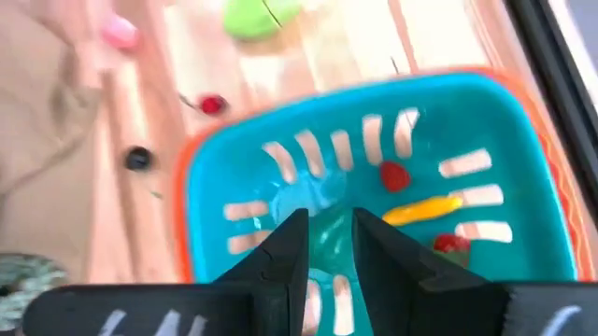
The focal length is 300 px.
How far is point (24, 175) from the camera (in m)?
0.309
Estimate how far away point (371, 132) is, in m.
0.251
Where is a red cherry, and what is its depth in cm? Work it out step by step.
Position in the image: (395, 176)
Endpoints: (380, 176), (409, 176)
Apparent size = 409 - 380 = 29 px
Physical size ≈ 2.4 cm
Depth = focal length × physical size / apparent size = 300 × 2.4 / 29 = 24.8 cm
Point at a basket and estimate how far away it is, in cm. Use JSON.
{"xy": [443, 124], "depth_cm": 22.3}
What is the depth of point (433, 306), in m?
0.051
